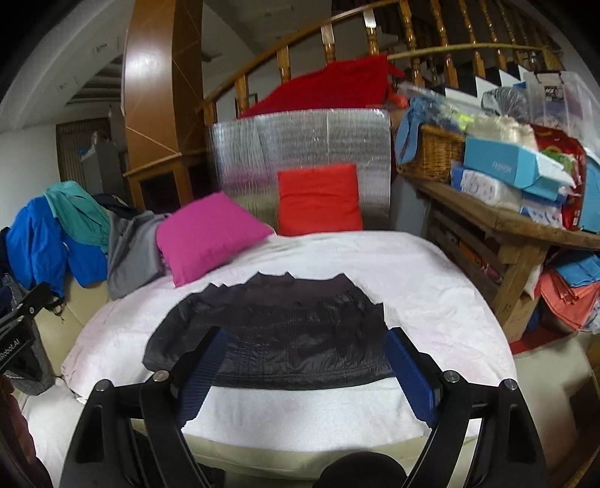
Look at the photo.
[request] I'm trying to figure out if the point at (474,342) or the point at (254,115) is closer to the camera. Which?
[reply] The point at (474,342)
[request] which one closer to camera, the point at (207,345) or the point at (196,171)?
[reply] The point at (207,345)
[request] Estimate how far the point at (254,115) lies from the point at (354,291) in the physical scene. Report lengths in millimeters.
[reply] About 1049 millimeters
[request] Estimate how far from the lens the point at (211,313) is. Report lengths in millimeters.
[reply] About 489 millimeters
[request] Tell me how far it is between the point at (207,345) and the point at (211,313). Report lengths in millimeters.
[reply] About 434 millimeters
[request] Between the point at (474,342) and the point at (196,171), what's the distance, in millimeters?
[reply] About 1414 millimeters
